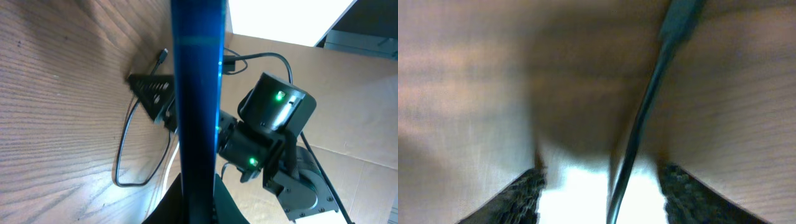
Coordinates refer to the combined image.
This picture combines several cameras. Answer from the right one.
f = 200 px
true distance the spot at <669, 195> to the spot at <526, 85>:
8 centimetres
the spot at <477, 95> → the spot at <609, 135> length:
6 centimetres
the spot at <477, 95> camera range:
9 centimetres
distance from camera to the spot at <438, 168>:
10 centimetres
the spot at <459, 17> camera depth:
8 centimetres
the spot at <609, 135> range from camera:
9 centimetres
